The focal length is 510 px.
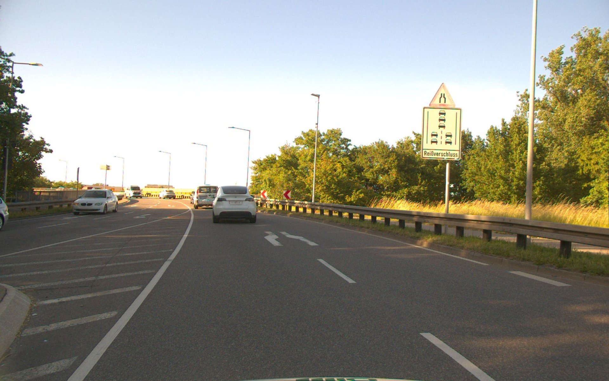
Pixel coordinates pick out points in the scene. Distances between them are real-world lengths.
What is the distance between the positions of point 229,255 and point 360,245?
13.2ft

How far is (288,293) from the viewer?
754 cm

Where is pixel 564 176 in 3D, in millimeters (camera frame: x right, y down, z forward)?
(29630, -1242, 59497)

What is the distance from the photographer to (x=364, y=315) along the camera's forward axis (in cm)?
629

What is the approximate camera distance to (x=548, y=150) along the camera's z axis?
213 ft

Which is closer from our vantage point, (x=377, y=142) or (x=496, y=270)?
(x=496, y=270)

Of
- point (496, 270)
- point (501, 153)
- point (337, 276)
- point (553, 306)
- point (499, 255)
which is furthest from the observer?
point (501, 153)

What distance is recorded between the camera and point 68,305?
6719 mm

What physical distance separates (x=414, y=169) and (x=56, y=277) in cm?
5336

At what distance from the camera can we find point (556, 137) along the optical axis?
6570cm

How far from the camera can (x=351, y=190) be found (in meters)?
50.2

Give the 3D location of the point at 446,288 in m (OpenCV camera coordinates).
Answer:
(2.11, 1.49, 7.92)

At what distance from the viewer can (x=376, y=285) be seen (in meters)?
8.22

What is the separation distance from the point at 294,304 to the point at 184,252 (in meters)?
6.29

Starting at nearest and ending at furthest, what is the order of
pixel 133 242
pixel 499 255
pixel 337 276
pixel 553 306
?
pixel 553 306, pixel 337 276, pixel 499 255, pixel 133 242

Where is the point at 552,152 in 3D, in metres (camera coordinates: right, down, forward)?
(30.41, -4.16, 64.14)

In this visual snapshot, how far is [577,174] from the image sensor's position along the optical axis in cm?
5809

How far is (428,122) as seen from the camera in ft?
54.3

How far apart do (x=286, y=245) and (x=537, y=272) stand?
6632 mm

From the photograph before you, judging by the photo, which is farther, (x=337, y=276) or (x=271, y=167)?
(x=271, y=167)

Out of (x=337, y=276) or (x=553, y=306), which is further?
(x=337, y=276)

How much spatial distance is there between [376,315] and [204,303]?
2.33 meters

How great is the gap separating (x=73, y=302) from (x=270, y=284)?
9.54ft
